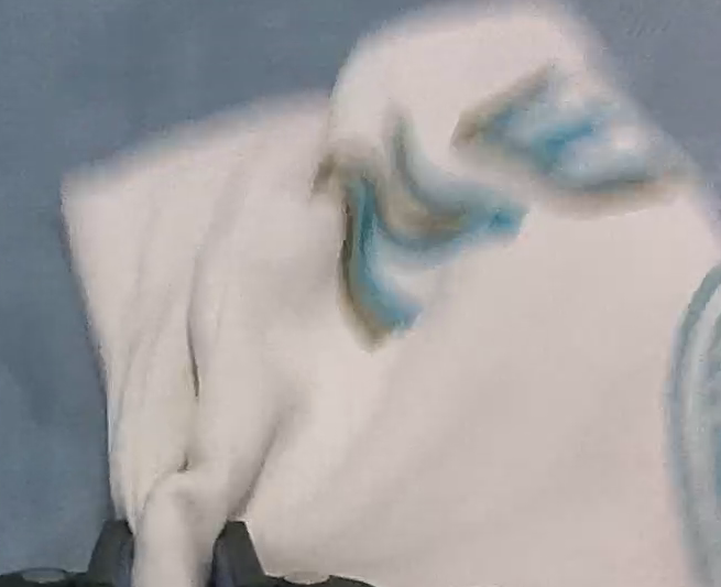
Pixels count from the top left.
(1) What's the depth of the spot at <31, 307> in this frame? Measure in cm.
Solution: 26.2 centimetres.
(2) Is it the spot at <8, 506> or the spot at <26, 229> that's farther from the camera?
Solution: The spot at <26, 229>.
(3) Out of the spot at <46, 90> and the spot at <652, 61>, which is closer in?
Solution: The spot at <46, 90>.
(4) What distance is the spot at <101, 96> from the camera at? Measure in cm.
Solution: 37.3 centimetres.
(5) What distance is there between the spot at <101, 96> and the spot at <459, 550>? Measure in cm.
Solution: 28.2 centimetres.
(6) Please verify whether the lens is less than 10 centimetres from the spot at <459, 550>.
Solution: No.
